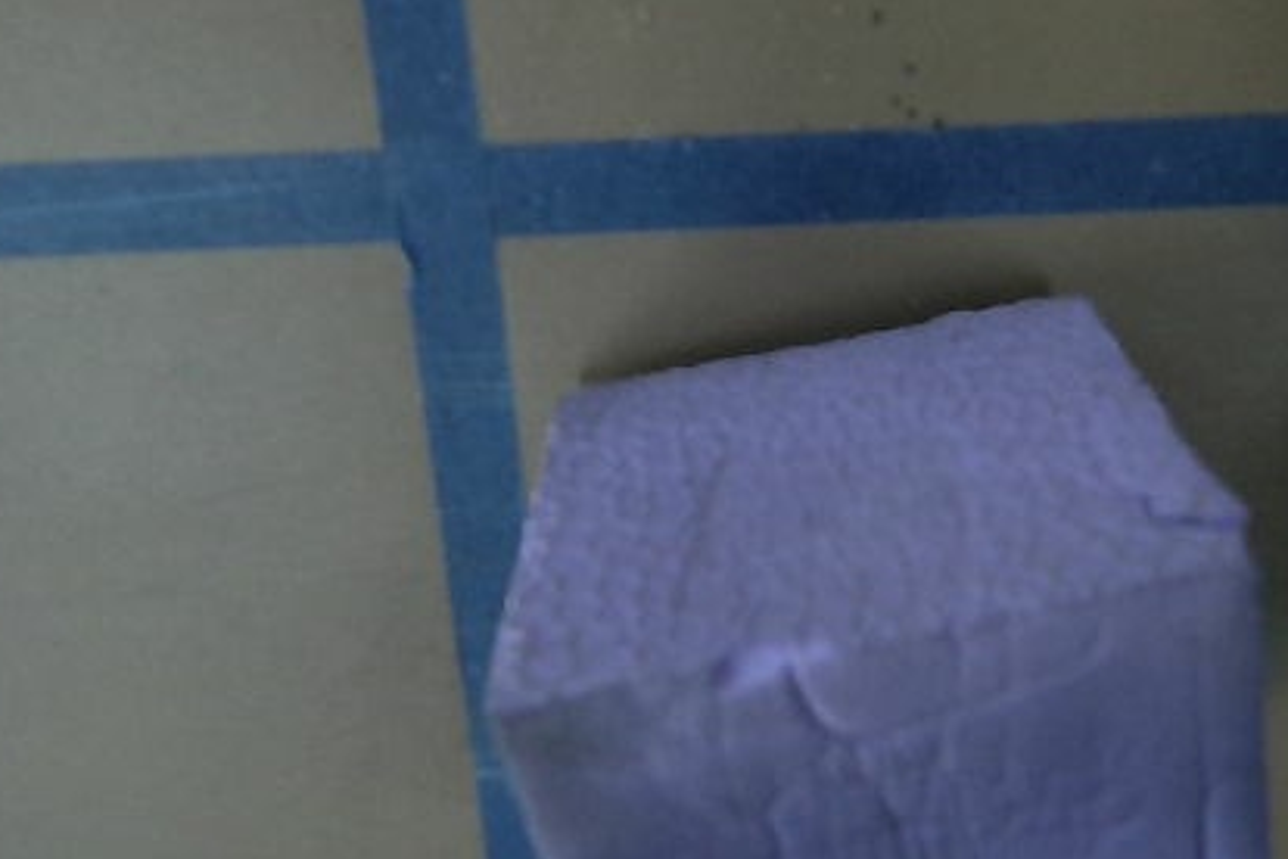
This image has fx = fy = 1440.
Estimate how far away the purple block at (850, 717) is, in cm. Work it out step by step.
True size ≈ 6.1 cm
Opposite edges: (503, 731), (1258, 701)
Apparent size = √((1258 - 503)² + (731 - 701)²) = 756 px
Distance = focal length × true size / apparent size = 1440 × 6.1 / 756 = 11.6 cm
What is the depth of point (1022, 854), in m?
0.12
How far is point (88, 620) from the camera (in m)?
0.18
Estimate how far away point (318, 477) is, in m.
0.18
